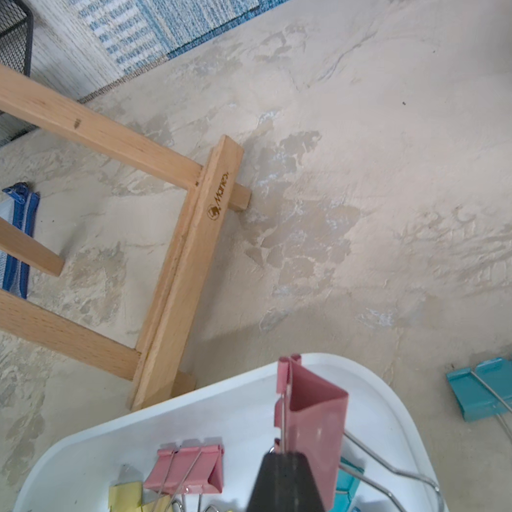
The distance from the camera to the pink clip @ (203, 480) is 219 mm.
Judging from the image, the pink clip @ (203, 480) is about 51 mm long.
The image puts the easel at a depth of 181 mm.
